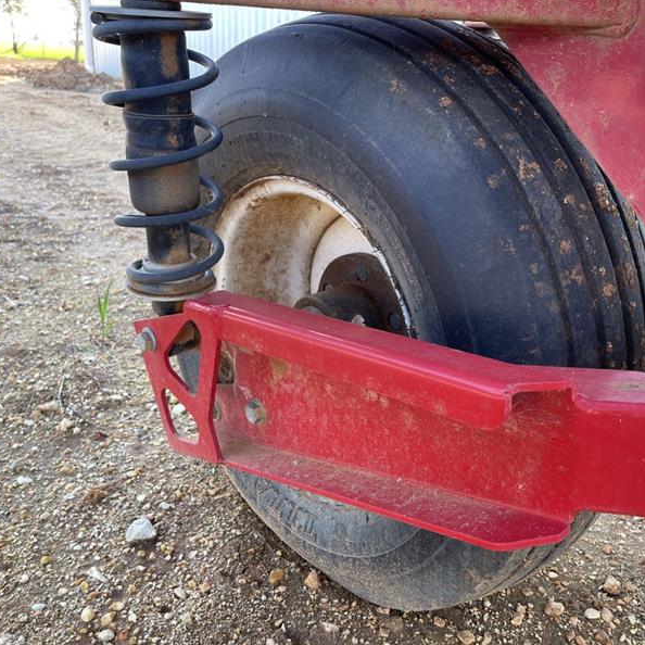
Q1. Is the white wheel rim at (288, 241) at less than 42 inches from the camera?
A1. no

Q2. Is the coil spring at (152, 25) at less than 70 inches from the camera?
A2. yes

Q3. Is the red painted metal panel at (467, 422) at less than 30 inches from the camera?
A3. no

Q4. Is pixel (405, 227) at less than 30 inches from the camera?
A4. no

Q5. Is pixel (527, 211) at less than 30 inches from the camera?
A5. no

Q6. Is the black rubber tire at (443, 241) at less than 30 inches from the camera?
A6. no

